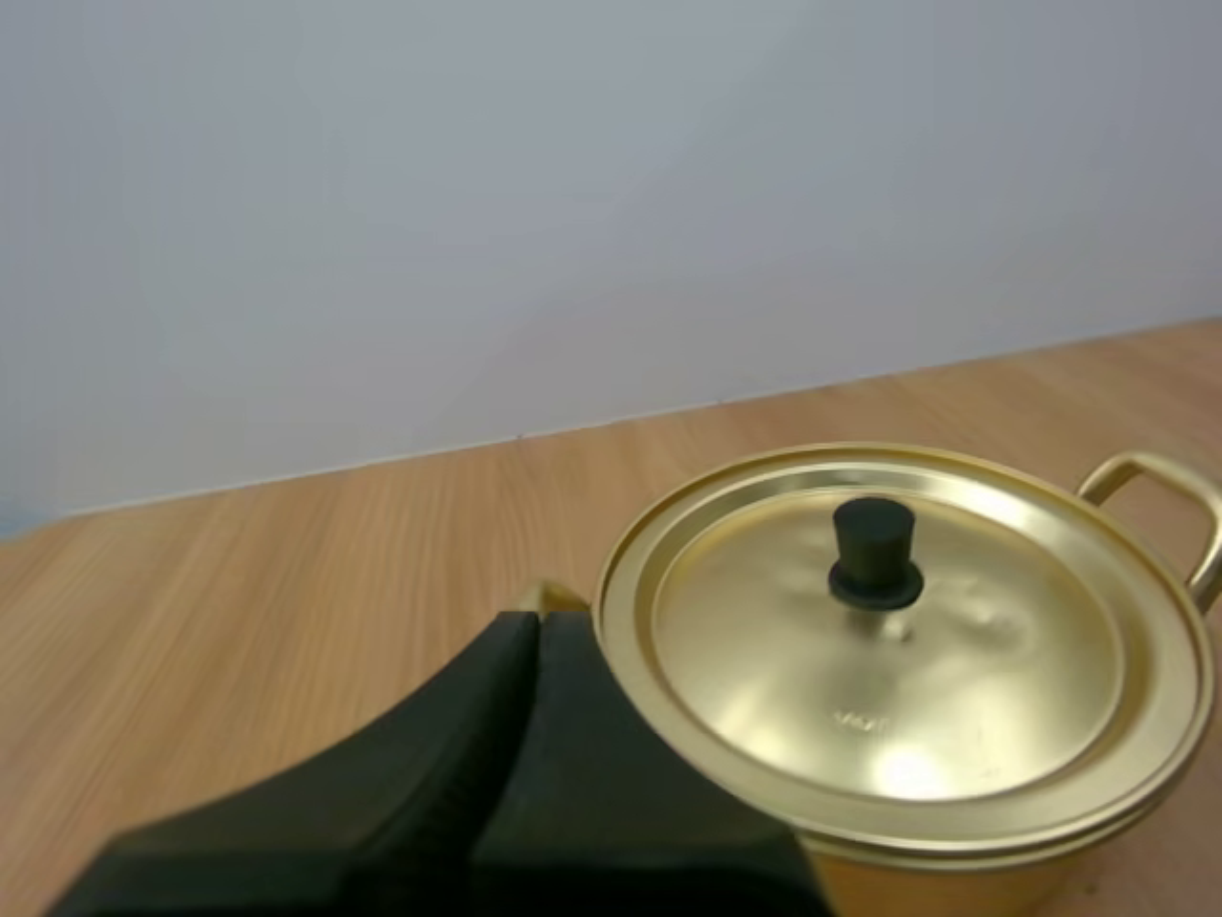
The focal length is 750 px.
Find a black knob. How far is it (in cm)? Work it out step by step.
Position in the image: (875, 577)
Edge pixels: (876, 497), (876, 608)
Apparent span = 608 − 497 = 111 px
Actual span ≈ 3.2 cm
Distance = focal length × actual span / apparent span = 750 × 3.2 / 111 = 21.6 cm
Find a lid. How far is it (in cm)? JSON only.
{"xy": [944, 663], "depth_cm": 19.4}
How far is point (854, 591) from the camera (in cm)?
21.3
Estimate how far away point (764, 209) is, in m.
0.455
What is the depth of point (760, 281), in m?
0.478
